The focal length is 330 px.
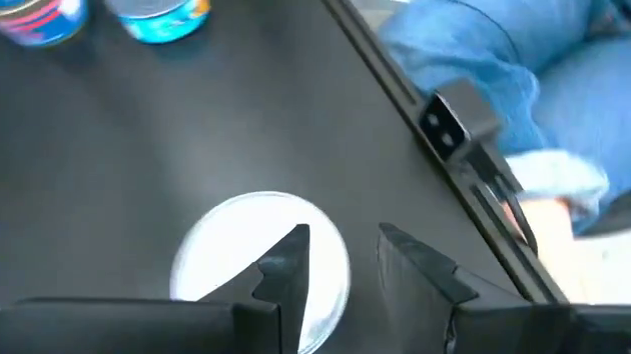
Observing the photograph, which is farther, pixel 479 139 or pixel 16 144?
pixel 16 144

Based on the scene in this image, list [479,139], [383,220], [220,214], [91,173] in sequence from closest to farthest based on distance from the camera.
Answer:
[220,214], [479,139], [383,220], [91,173]

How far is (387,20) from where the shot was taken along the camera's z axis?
0.315 m

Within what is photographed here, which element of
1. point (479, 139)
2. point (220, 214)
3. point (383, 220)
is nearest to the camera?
point (220, 214)

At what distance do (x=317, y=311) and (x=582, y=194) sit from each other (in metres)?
0.249

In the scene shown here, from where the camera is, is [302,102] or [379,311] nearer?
[379,311]

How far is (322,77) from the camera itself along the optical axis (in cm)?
28.7

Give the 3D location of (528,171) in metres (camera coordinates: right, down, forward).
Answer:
(0.169, -0.004, 0.256)

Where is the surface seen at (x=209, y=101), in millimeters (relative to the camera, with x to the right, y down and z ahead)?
(-94, -67, 288)

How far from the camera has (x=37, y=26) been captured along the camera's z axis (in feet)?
1.005

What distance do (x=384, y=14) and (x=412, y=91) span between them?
0.108 meters

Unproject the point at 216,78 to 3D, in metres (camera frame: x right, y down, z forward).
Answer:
(-0.090, -0.090, 0.297)

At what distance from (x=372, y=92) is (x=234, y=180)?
0.447 ft

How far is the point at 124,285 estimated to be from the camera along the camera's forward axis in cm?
23.4

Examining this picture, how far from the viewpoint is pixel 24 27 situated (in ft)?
0.994

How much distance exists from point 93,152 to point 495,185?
0.316 metres

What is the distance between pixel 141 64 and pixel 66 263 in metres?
0.187

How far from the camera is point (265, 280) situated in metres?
0.068

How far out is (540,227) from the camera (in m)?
0.233

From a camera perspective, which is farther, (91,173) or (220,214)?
(91,173)

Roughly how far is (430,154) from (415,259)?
193 millimetres

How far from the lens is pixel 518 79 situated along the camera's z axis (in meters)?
0.291

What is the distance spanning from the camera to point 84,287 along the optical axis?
0.236 m
